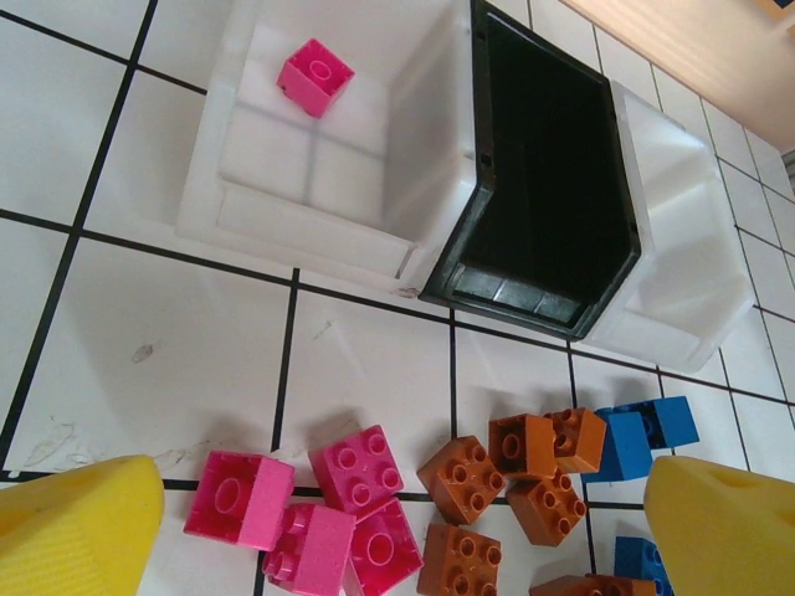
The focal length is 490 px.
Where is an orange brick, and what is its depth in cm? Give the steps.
Location: (462, 481)
Opposite edges: (442, 449), (482, 512)
Span in the image = √((482 - 442)² + (512 - 449)²) = 75 px
True span ≈ 3.6 cm
Distance = focal length · true span / span in the image = 490 · 3.6 / 75 = 23.5 cm
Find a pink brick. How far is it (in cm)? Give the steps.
Location: (357, 472)
Opposite edges: (322, 489), (393, 460)
Span in the image = √((393 - 322)² + (489 - 460)²) = 77 px
True span ≈ 3.4 cm
Distance = focal length · true span / span in the image = 490 · 3.4 / 77 = 21.6 cm
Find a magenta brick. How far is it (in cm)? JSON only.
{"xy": [244, 489], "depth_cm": 18.5}
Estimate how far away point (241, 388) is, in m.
0.23
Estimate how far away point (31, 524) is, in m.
0.07
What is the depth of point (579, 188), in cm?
33.2
